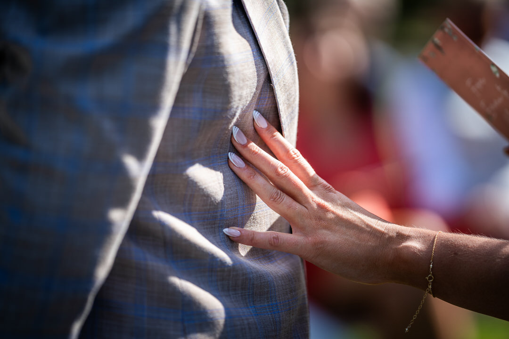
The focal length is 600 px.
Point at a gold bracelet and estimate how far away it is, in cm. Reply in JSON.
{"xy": [429, 286], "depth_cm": 52.8}
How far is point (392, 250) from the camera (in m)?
0.53
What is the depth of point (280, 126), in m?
0.52
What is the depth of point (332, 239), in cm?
52.0
